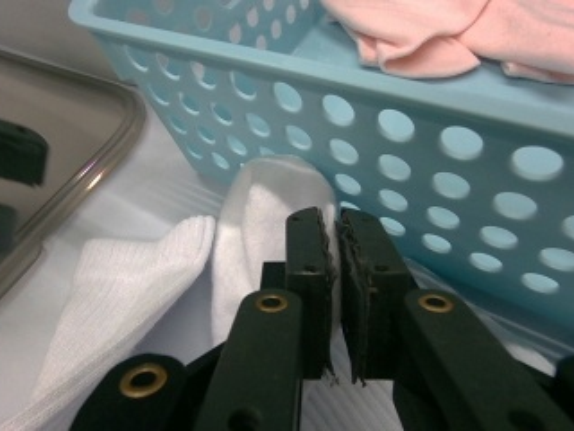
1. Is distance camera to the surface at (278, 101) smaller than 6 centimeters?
No.
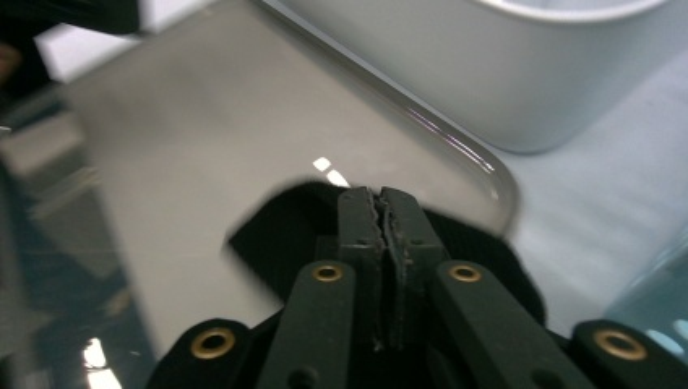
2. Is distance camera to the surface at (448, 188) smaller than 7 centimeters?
No.
